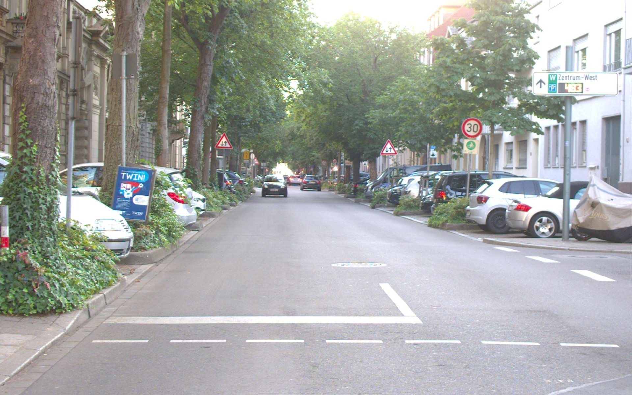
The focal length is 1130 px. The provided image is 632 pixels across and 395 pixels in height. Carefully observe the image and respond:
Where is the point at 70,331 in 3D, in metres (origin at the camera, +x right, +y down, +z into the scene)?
(-2.25, 1.27, 10.42)

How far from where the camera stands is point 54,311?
10764 millimetres

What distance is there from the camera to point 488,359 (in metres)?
9.24

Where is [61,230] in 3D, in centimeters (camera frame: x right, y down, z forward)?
(-273, 39, 1218)

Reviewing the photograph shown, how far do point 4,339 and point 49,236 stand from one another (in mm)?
2560

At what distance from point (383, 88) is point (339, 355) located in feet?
181

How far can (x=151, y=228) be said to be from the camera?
18.2 meters

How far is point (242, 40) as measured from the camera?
146ft

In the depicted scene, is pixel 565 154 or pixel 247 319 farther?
pixel 565 154

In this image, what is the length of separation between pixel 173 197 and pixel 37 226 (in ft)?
34.6

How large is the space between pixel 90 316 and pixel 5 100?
2350 centimetres

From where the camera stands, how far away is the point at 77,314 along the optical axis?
433 inches

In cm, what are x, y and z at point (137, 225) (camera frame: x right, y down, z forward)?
(-291, 53, 1862)

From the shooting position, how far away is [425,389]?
7930mm

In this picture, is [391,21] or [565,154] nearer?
[565,154]

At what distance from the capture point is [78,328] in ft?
34.7

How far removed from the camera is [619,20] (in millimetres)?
39309

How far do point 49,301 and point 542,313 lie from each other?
5158 mm

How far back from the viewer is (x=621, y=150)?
39438 millimetres

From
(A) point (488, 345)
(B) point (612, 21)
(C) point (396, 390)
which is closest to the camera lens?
(C) point (396, 390)

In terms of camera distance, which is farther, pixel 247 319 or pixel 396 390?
pixel 247 319

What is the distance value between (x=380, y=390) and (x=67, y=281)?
4416 mm

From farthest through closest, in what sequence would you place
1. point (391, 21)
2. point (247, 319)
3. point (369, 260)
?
point (391, 21)
point (369, 260)
point (247, 319)
